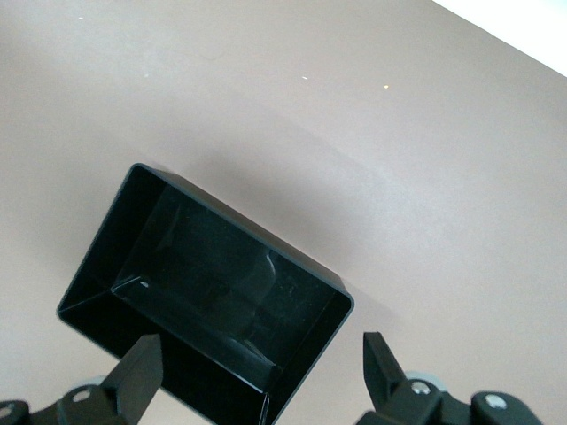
the box @ (x=213, y=274) z-depth: 53.2 cm
the spot at pixel (x=481, y=235) depth: 47.2 cm
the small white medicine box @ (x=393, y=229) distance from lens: can't see any small white medicine box
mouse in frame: no
measured depth of the spot at pixel (x=378, y=251): 49.3 cm
